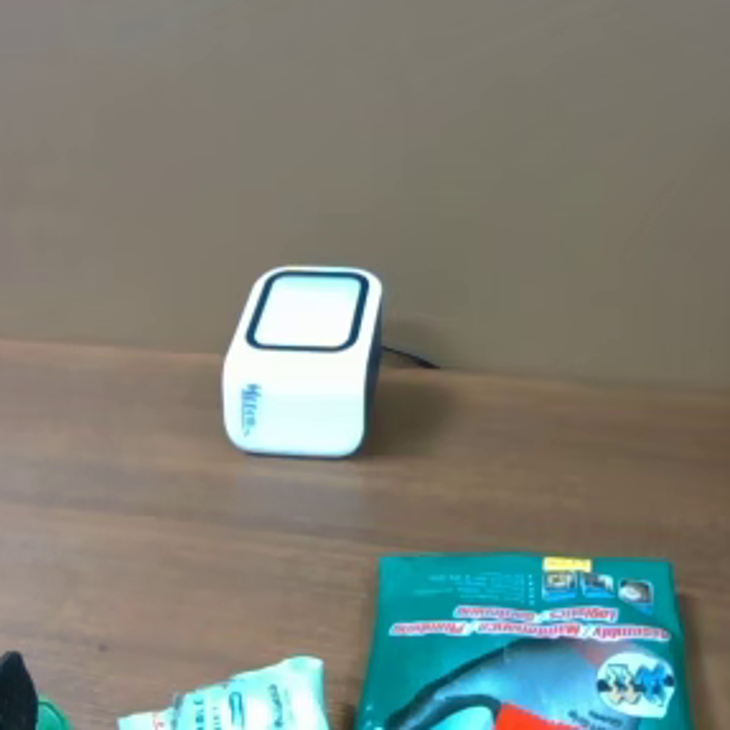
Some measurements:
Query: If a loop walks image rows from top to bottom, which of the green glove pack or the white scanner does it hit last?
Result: the green glove pack
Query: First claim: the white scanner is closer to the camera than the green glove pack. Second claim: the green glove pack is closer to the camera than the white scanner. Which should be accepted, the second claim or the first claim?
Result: the second claim
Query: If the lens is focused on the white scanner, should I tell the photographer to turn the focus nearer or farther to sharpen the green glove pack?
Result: nearer
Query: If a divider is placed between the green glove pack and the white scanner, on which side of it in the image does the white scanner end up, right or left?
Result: left
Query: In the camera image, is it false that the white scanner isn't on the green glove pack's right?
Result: no
